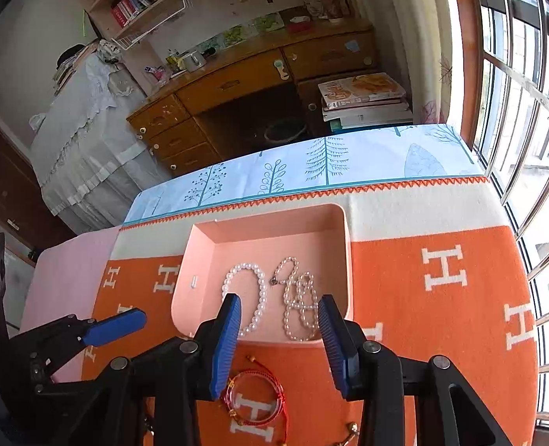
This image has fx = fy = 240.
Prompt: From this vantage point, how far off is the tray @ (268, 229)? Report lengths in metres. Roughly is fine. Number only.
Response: 0.27

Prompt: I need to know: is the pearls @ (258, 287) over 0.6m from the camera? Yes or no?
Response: no

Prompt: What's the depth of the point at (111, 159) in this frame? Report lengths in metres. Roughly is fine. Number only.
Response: 1.09

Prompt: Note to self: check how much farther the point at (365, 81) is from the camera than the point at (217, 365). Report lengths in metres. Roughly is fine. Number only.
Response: 0.57

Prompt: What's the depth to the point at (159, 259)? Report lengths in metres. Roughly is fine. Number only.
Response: 0.34

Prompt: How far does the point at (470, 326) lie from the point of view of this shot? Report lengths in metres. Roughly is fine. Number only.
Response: 0.14

